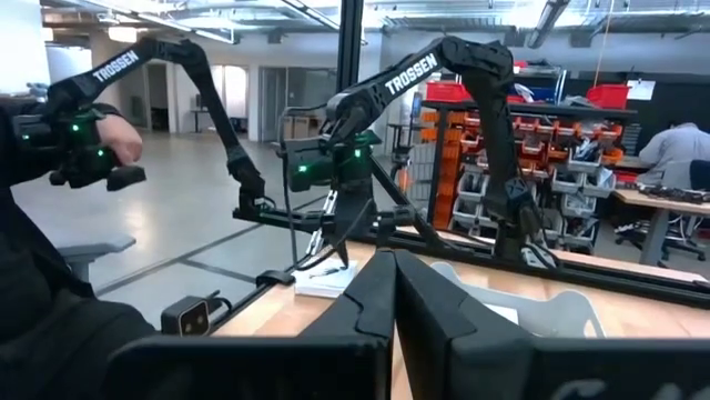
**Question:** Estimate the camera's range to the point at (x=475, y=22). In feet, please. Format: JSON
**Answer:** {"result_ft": 14}

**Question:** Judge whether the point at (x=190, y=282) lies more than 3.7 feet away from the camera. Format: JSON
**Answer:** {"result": true}

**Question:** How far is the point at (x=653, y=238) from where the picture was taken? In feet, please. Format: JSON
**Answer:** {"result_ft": 7}

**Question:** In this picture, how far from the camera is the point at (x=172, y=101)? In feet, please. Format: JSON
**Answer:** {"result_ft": 16}

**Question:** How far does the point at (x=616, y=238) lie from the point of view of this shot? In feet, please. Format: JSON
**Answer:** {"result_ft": 10}

